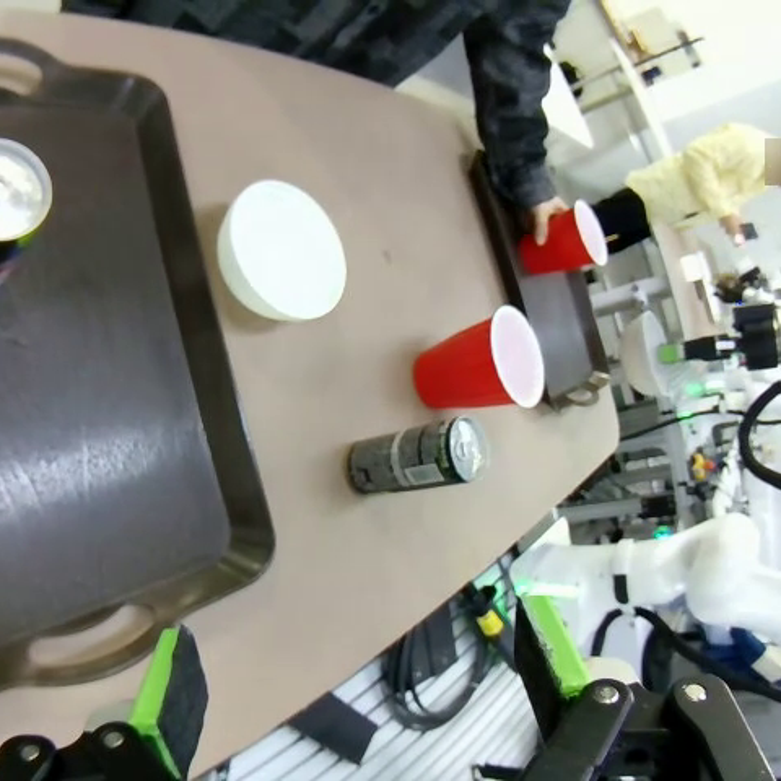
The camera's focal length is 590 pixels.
### The red cup located at 488,365 less wide than 10 centimeters?
yes

### The tray located at 33,467 is how far from the camera?
31.8 centimeters

### Can u tell how long the red cup located at 488,365 is
12.5 centimeters

### Estimate the distance from the camera to the red cup located at 488,365.
51.9 centimeters

